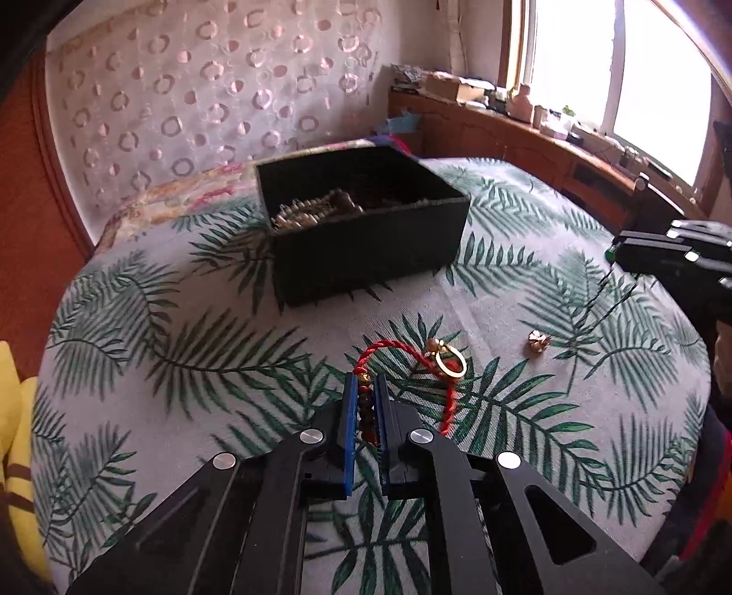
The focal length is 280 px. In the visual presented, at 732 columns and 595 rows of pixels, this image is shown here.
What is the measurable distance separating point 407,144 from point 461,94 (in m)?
0.51

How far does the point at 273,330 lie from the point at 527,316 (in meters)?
0.17

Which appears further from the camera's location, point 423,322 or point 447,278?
point 447,278

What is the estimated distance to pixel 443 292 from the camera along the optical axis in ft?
0.61

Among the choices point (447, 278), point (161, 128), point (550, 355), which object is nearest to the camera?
point (550, 355)

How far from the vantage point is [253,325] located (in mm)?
165

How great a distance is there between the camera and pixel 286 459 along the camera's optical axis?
0.221 ft

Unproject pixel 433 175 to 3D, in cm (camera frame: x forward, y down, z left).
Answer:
(18.8, -10.2, -5.0)

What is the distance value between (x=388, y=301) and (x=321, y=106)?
6.635ft

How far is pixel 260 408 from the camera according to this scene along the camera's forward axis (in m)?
0.13

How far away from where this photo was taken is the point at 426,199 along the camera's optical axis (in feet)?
0.67

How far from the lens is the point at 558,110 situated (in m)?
0.99

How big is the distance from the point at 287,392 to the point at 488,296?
144 millimetres

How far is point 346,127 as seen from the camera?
1.75m

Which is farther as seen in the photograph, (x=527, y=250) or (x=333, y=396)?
(x=527, y=250)

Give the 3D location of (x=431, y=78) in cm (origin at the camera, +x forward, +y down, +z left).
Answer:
(129.7, -148.2, -41.9)

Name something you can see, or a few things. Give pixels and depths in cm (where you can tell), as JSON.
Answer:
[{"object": "cluttered wooden sill", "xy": [526, 119], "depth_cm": 109.8}, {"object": "leaf-print cloth", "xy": [183, 366], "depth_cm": 14.3}, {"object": "small gold charm", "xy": [539, 342], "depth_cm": 15.1}, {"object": "gold ring", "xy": [451, 363]}, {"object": "red cord bracelet", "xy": [405, 349]}]

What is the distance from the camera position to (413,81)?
4.810 feet
